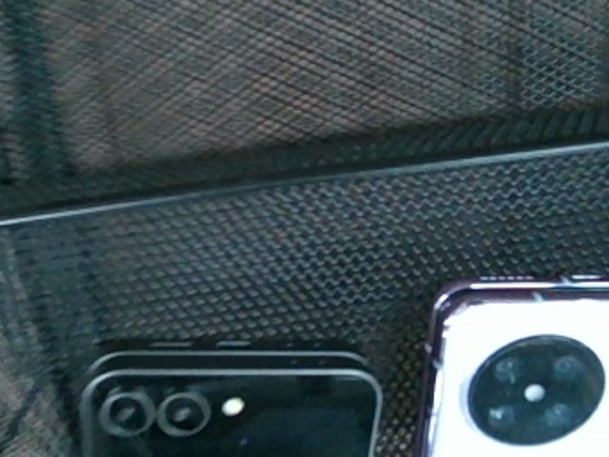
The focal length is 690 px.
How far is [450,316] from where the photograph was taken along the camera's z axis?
165 millimetres

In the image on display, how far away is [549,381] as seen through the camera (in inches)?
6.74

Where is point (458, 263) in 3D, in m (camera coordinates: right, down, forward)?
(0.066, 0.016, 0.314)

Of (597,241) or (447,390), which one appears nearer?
(447,390)

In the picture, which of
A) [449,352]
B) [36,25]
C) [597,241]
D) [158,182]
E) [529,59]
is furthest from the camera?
[597,241]

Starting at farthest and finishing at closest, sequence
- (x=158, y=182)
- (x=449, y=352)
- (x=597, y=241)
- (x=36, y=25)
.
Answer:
(x=597, y=241), (x=36, y=25), (x=449, y=352), (x=158, y=182)

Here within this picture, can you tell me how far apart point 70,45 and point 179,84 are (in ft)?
0.15

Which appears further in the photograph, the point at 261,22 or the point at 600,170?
the point at 600,170

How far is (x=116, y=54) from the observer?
26.8 centimetres

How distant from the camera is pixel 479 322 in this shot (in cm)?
16.4

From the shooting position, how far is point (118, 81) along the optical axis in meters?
0.27

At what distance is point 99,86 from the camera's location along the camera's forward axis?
0.891ft

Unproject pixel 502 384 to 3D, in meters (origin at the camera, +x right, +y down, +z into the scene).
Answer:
(0.047, 0.037, 0.170)

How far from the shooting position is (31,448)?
8.32 inches

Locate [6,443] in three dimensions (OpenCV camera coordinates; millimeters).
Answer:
(-89, 64, 194)

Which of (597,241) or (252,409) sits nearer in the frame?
(252,409)

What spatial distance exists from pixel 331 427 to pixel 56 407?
120mm

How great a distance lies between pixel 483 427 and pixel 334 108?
15.1 cm

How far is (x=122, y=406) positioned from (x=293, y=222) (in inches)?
6.11

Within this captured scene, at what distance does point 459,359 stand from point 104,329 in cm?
19.0

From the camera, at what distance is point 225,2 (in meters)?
0.27

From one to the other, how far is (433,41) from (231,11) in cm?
7.9

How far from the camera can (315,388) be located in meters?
0.16
